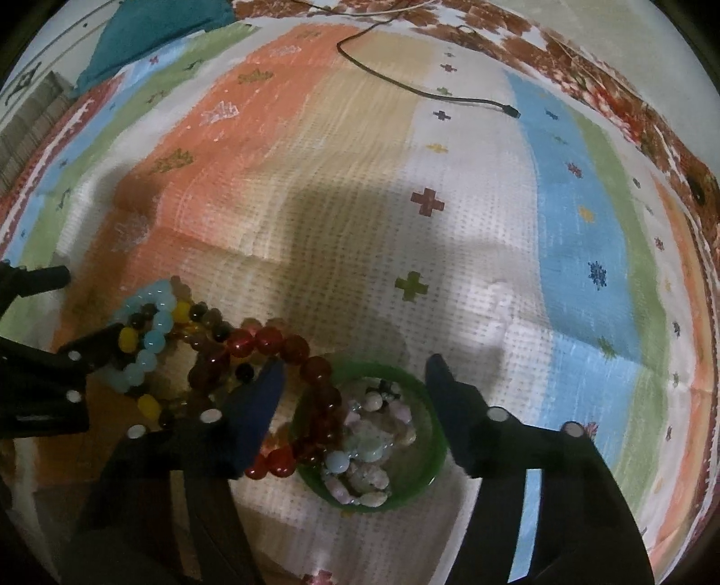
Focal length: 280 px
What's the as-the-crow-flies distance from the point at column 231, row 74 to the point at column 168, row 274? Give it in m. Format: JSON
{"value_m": 0.241}
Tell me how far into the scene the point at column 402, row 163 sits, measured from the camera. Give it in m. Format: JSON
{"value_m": 0.166}
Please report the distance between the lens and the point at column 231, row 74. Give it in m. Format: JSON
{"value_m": 0.205}
